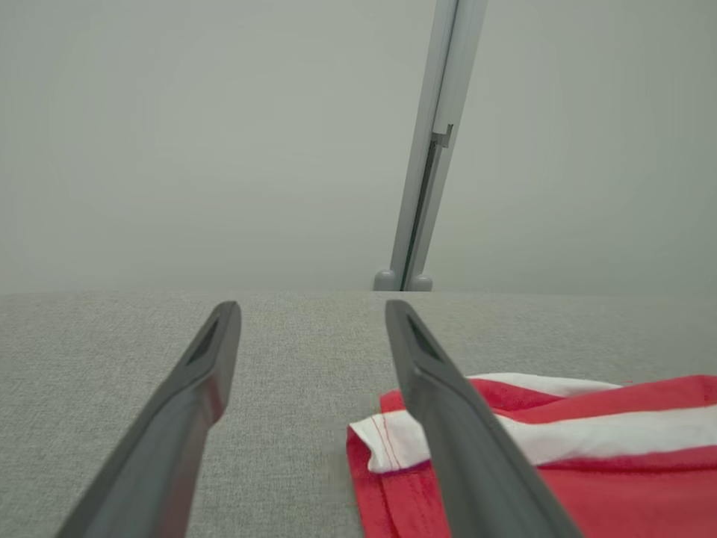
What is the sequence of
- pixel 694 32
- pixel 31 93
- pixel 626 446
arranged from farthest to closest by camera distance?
pixel 694 32
pixel 31 93
pixel 626 446

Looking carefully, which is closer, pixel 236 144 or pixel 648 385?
pixel 648 385

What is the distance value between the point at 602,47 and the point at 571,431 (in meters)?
0.613

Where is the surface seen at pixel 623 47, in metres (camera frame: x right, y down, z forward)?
(0.397, -0.333, 0.581)

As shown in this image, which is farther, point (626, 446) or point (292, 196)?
point (292, 196)

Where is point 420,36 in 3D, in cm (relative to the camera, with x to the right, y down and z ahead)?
(9.0, -33.7, 54.9)

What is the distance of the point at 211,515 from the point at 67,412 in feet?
0.382

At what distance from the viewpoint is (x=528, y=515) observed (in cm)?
5.3

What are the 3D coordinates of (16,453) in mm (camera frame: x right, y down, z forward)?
(-182, 98, 169)

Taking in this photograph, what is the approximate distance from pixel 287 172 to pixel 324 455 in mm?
500

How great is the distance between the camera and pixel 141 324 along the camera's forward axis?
0.949ft

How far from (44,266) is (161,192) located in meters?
0.276

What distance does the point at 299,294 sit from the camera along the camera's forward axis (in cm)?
36.9

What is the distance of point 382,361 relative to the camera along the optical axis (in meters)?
0.271

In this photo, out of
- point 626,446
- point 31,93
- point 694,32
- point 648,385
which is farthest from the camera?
point 694,32

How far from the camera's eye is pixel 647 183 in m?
0.690

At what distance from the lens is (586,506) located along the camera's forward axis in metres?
0.177

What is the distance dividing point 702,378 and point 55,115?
790mm

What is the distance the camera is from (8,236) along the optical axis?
1.891 feet

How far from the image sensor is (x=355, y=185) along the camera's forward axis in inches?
24.98

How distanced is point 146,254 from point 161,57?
322mm

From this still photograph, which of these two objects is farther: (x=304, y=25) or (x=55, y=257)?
(x=55, y=257)

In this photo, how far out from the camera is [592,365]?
11.58 inches
